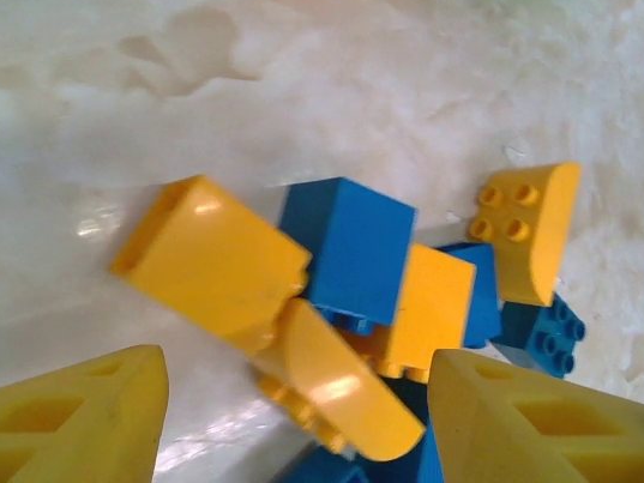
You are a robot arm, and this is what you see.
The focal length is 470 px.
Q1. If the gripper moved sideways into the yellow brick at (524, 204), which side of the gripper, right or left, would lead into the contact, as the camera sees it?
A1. right

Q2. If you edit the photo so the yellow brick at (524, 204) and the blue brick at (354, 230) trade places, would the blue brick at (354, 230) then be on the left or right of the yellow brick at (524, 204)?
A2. right

